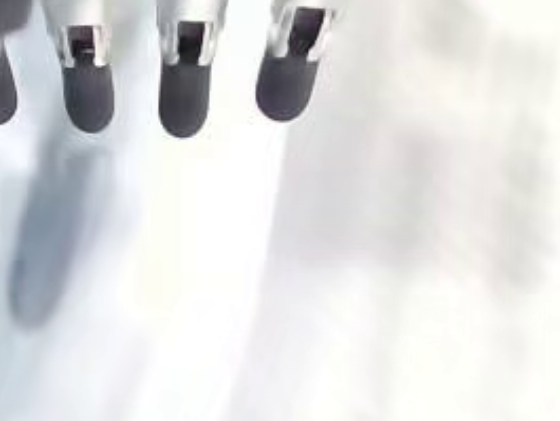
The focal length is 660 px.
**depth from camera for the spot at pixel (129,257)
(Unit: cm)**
I'd estimate 14.4 cm.

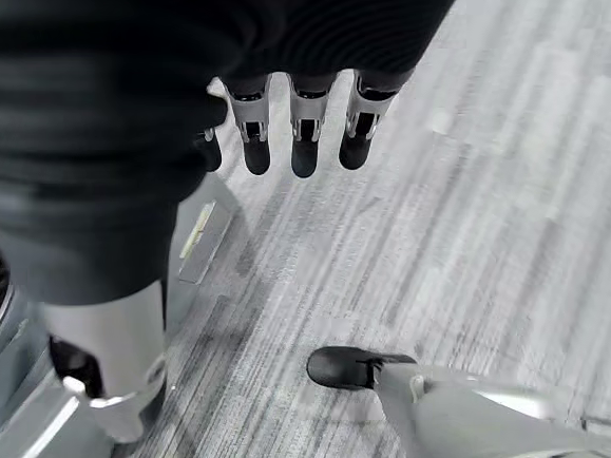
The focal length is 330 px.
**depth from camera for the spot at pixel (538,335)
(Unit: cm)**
I'd estimate 57.3 cm.

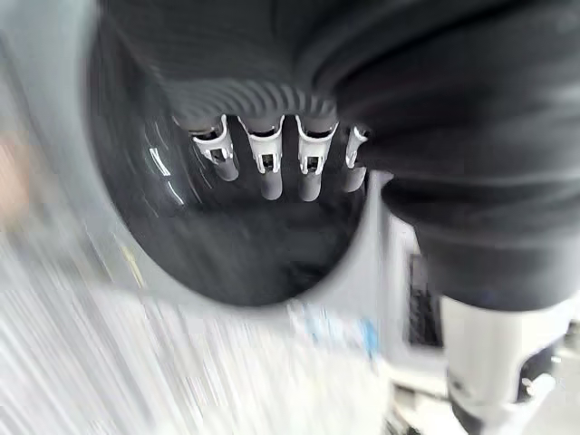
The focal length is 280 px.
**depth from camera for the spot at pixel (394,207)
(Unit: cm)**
I'd estimate 6.0 cm.

